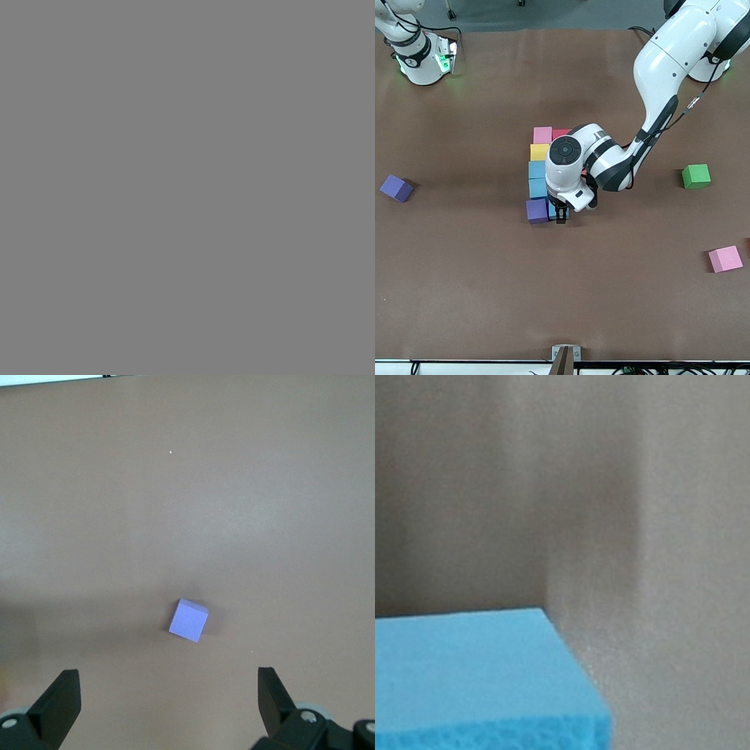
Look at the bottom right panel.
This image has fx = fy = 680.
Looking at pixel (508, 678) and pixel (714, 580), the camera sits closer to pixel (508, 678).
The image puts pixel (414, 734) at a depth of 117 millimetres.
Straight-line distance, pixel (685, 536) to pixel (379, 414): 85 millimetres.
